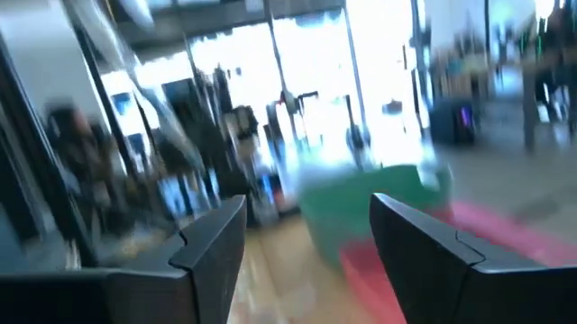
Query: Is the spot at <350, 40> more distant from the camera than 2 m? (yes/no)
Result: Yes.
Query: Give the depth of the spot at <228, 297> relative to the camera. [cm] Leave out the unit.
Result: 8.4
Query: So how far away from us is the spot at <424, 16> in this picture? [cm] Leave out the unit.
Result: 364.2
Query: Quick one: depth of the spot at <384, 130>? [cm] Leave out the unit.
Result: 394.7
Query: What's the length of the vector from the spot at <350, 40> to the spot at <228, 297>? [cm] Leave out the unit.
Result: 425.1
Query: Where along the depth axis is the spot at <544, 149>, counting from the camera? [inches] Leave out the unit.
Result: 109.8
